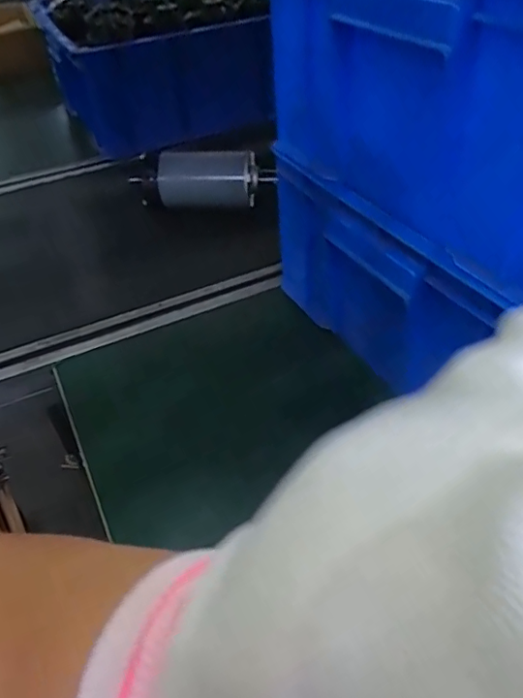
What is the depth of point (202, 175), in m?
0.799
